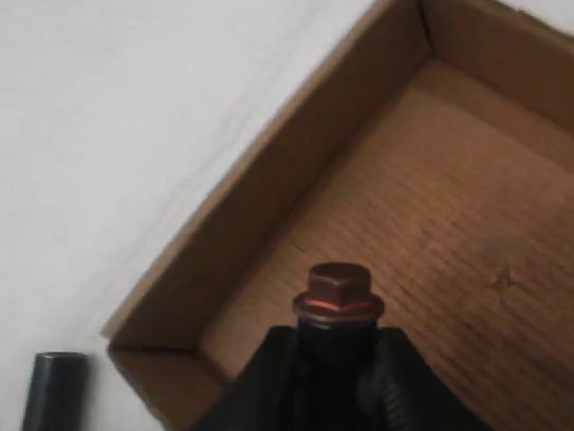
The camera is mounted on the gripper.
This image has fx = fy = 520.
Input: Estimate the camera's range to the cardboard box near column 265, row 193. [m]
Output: around 0.176 meters
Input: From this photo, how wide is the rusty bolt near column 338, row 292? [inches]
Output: around 0.6 inches
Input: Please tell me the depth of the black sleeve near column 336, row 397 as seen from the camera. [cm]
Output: around 10.3 centimeters
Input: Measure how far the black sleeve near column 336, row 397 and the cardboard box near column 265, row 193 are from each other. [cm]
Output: around 8.9 centimeters
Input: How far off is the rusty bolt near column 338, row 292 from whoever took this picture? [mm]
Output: around 101 millimeters
